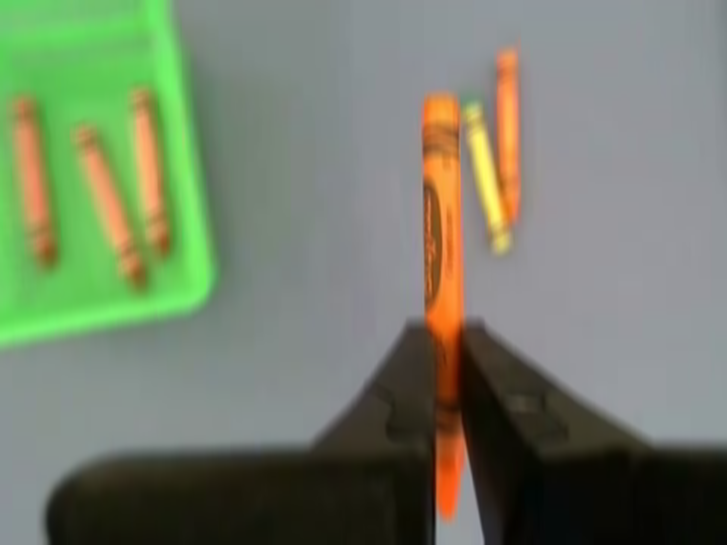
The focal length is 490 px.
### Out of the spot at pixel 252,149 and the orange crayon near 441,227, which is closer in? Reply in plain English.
The nearer one is the orange crayon near 441,227.

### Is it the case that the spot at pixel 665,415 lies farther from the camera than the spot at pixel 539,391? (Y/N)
Y

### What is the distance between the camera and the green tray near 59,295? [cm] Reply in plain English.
Approximately 26.3 cm.

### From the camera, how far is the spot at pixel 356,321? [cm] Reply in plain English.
Somewhere near 26.1 cm.

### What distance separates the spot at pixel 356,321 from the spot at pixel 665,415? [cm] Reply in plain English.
Roughly 17.3 cm.

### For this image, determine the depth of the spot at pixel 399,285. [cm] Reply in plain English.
It's about 26.1 cm away.

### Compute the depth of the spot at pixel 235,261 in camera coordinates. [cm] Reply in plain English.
I'd estimate 26.5 cm.

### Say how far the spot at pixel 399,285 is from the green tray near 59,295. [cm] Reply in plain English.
Looks like 17.5 cm.

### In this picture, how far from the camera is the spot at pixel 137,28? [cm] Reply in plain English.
The camera is 24.3 cm from the spot at pixel 137,28.

